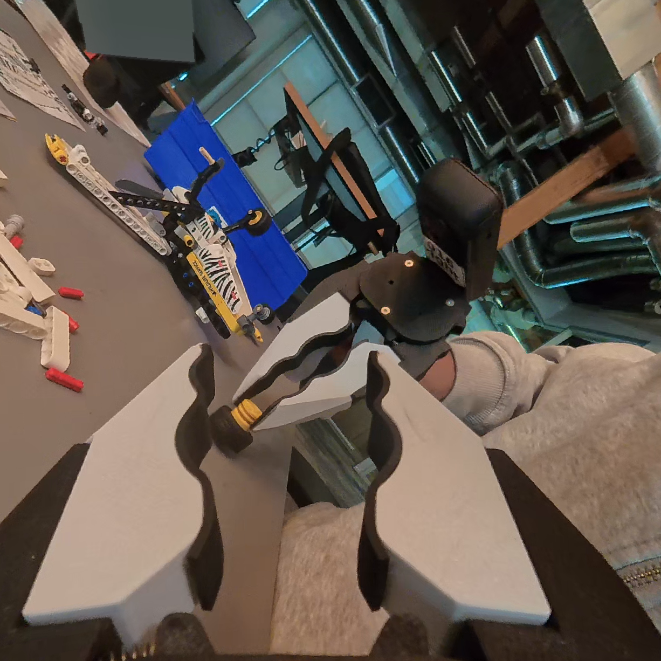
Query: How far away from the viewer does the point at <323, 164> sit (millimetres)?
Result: That's 1868 millimetres.
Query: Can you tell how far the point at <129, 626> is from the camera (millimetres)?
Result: I'd say 55 millimetres.
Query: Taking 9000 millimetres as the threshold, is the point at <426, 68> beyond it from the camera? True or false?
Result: false
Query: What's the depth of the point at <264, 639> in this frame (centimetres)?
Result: Roughly 17.4 centimetres.
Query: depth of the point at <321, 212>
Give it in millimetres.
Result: Roughly 2613 millimetres.
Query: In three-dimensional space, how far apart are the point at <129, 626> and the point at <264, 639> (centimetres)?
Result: roughly 15.4 centimetres
